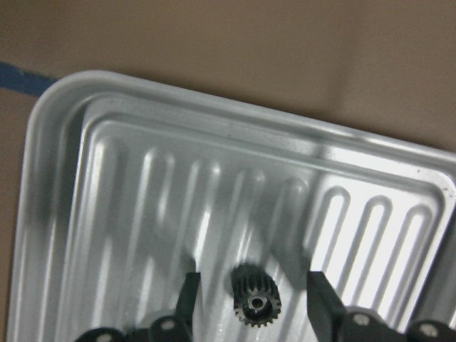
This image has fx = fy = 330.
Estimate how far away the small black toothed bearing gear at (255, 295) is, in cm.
14.7
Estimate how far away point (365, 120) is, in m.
0.14
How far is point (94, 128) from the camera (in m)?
0.13
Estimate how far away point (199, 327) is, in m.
0.16
